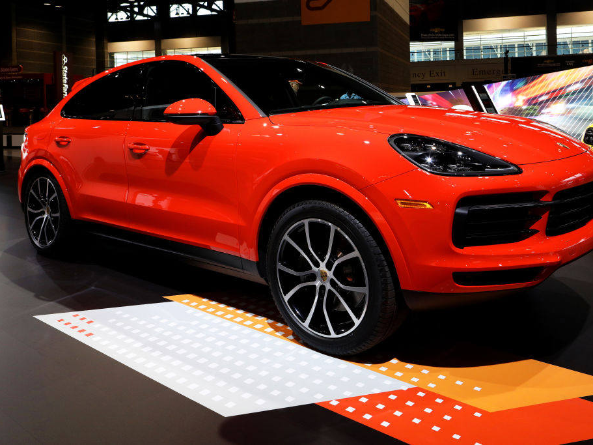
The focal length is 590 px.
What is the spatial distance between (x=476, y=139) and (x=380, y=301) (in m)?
0.75

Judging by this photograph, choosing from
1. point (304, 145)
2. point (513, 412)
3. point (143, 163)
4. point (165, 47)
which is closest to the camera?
point (513, 412)

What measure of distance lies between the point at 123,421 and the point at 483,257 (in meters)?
1.41

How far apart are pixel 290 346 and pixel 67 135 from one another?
2.21 meters

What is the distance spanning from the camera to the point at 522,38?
37.2 metres

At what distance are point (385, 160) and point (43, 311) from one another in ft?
6.99

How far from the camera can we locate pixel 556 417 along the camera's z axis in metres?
2.02

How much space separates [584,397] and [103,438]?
171cm

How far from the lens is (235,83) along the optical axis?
3.02 metres

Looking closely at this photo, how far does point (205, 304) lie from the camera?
3.34 metres

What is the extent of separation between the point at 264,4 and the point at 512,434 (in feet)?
43.3

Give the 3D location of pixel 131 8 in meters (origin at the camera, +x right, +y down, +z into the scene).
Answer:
(-11.05, -14.28, 39.82)

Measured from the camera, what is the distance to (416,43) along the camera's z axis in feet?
132

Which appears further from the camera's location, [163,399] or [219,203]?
[219,203]

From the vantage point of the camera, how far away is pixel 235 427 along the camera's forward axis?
2.01 m

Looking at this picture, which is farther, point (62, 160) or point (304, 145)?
point (62, 160)

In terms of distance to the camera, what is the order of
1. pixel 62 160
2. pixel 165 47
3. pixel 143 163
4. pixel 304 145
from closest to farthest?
pixel 304 145
pixel 143 163
pixel 62 160
pixel 165 47

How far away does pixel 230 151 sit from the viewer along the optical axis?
2805 mm

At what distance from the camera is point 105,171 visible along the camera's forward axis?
3.59m

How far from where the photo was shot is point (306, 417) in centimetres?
207

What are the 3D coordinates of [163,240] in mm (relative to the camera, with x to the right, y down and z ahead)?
(-732, 97, 3283)

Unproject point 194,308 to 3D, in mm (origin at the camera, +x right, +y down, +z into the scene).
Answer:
(-558, 473, 3269)

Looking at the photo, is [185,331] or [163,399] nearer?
[163,399]
